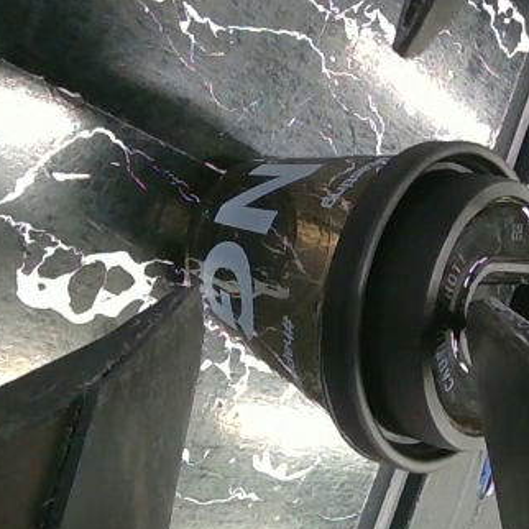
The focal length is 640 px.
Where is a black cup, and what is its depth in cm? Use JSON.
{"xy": [329, 262], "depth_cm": 15.1}
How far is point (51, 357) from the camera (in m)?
0.20
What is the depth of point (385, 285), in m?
0.15
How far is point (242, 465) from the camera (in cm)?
26.2
